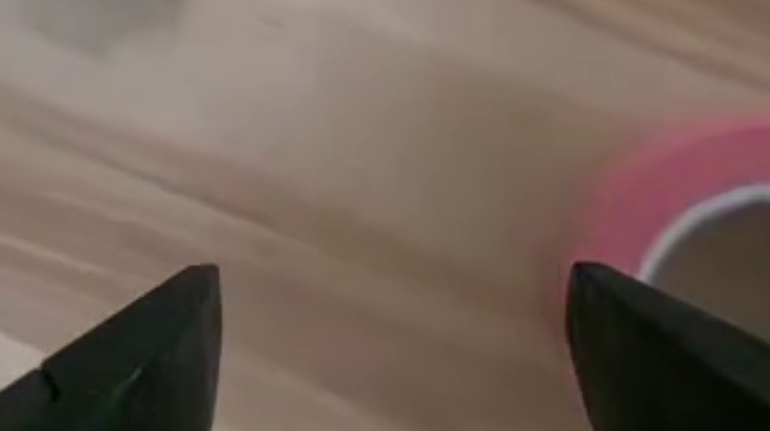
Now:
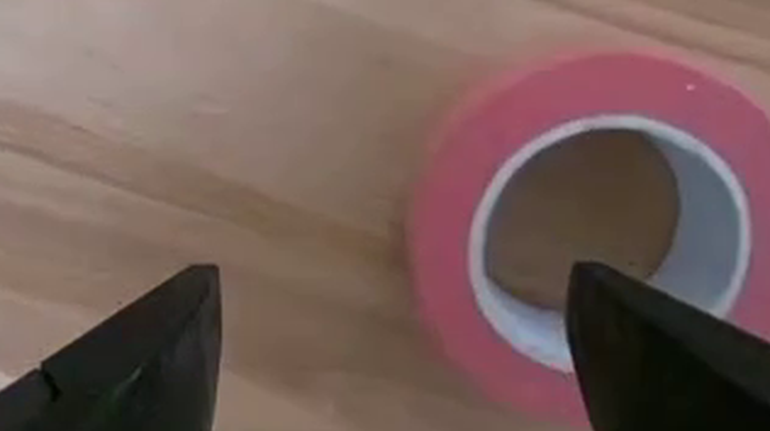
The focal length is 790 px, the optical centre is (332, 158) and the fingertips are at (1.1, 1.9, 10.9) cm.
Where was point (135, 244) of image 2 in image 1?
[286, 287]
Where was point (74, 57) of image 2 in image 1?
[244, 109]
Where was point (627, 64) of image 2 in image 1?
out of view
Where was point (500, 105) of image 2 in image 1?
[662, 169]
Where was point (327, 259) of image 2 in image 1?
[475, 314]
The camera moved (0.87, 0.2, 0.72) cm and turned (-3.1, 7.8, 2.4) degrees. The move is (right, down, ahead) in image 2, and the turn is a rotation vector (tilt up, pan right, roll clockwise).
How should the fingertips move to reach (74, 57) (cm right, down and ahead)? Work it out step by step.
Match in image 1: (244, 109)
Lens distortion: small
Corrected for the turn = (244, 109) rotated by (3.1, -7.8, -2.4) degrees = (129, 70)
Shift in x = 129 − 74 = 55 px
Pixels from centre = 129 − 332 = -203 px
Depth = (focal length × move right − pixels from centre × move ahead) / shift = (790 × 0.87 − (-203) × 0.72) / 55 = (687.3 − (-146.16)) / 55 = 833.46 / 55 = 15.2 cm
Right of the camera = (x − centre x) × depth / focal length = (74 − 332) × 15.2 / 790 = -5.0 cm
Down from the camera = (y − centre y) × depth / focal length = (57 − 158) × 15.2 / 790 = -1.9 cm
From the fingertips = (right, down, depth) − fingertips = (-5.0, -1.9, 15.2) − (1.1, 1.9, 10.9) = (-6.1, -3.8, 4.3) cm
Between the fingers? no
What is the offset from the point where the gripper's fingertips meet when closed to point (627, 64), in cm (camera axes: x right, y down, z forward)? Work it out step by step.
Match in image 1: out of view, so can't triangulate
Estimated depth ≈ 11.9 cm
Right of the camera = (x − centre x) × depth / focal length = (627 − 332) × 11.9 / 790 = 4.4 cm
Down from the camera = (y − centre y) × depth / focal length = (64 − 158) × 11.9 / 790 = -1.4 cm
From the fingertips = (right, down, depth) − fingertips = (4.4, -1.4, 11.9) − (1.1, 1.9, 10.9) = (3.3, -3.3, 1.0) cm
Between the fingers? no
